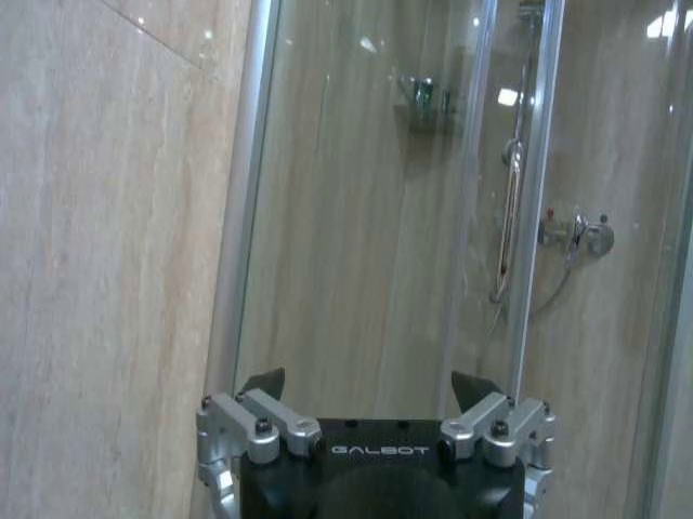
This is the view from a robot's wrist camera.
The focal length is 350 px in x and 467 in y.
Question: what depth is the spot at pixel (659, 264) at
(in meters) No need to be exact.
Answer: About 0.98 m.

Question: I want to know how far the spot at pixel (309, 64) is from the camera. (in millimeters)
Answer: About 565 mm.

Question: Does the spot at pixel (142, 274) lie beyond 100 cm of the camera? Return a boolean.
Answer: False

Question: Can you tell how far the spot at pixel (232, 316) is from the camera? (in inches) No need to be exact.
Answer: About 23 in.

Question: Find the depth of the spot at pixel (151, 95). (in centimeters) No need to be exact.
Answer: About 47 cm.

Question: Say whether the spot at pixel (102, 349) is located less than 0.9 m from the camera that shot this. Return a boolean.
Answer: True

